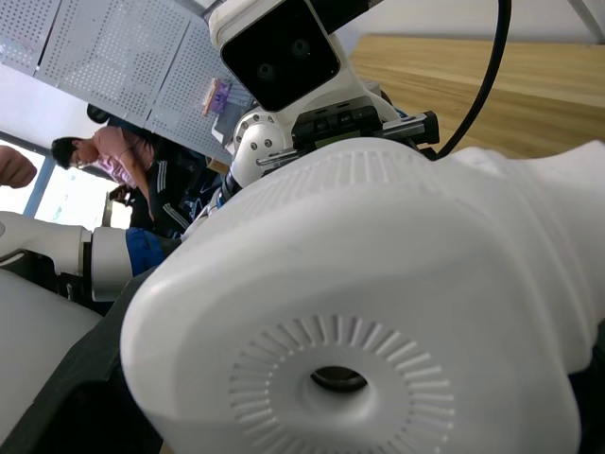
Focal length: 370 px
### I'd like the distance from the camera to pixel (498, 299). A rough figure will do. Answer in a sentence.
The distance from the camera to pixel (498, 299) is 5 centimetres.

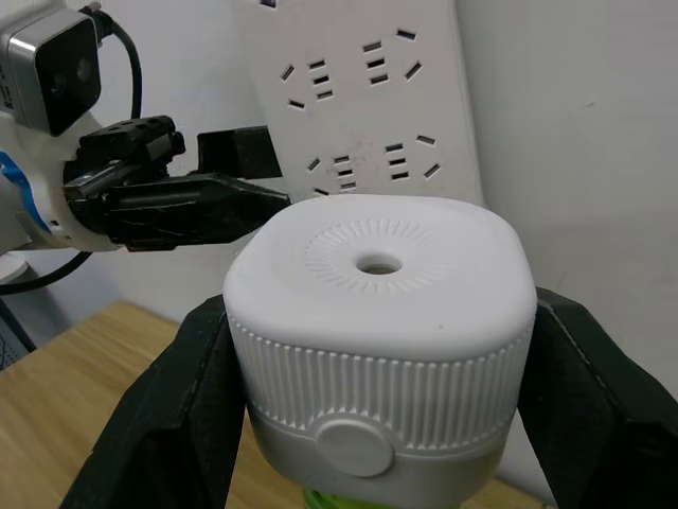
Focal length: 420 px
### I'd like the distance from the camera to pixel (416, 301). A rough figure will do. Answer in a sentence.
The distance from the camera to pixel (416, 301) is 7 centimetres.

